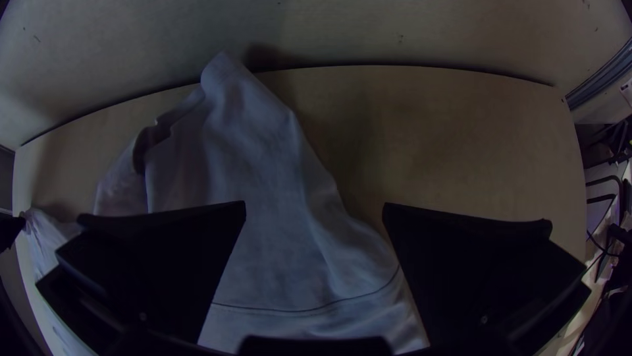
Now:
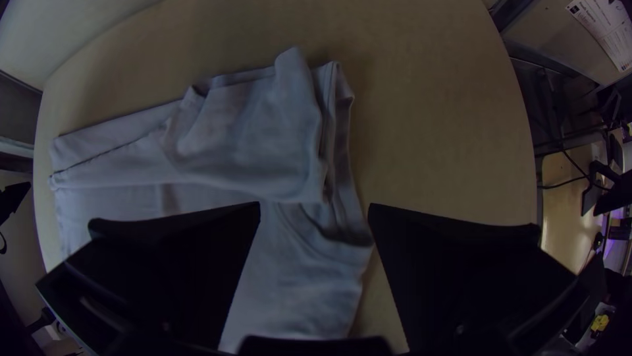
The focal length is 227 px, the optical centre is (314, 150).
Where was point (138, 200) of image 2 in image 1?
out of view
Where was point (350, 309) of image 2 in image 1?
out of view
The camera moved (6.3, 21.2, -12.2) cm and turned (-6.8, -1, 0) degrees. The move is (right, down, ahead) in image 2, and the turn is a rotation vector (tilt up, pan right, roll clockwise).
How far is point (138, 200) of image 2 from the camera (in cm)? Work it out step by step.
Match in image 1: out of view, so can't triangulate
Depth by eye ≈ 21.6 cm
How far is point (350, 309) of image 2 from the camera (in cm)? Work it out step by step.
Match in image 1: out of view, so can't triangulate
Depth by eye ≈ 20.6 cm
